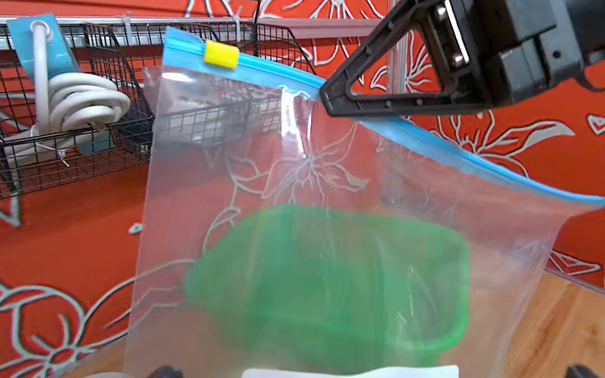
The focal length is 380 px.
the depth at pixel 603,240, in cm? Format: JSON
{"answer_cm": 61.3}
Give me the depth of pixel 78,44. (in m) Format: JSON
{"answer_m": 0.464}
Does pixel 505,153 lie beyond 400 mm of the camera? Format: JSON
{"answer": true}
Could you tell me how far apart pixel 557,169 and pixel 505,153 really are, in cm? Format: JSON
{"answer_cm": 10.4}
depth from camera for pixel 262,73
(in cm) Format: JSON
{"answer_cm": 18.3}
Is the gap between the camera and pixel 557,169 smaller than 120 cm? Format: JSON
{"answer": true}
